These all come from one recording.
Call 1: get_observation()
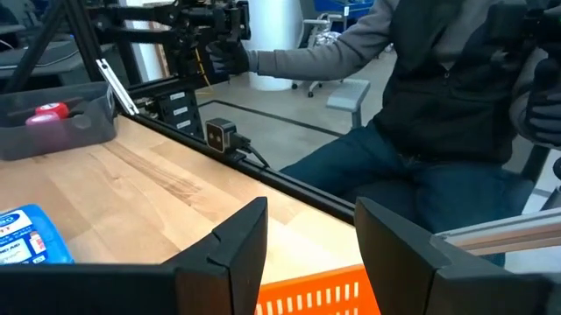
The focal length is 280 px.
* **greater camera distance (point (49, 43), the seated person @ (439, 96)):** point (49, 43)
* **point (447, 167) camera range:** 572 mm
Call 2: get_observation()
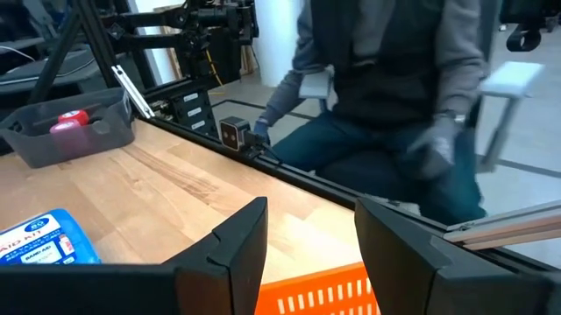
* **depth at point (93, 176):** 503 mm
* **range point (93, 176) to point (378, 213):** 555 mm
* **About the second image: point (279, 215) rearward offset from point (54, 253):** 88 mm
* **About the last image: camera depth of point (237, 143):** 487 mm
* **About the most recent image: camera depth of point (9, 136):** 519 mm
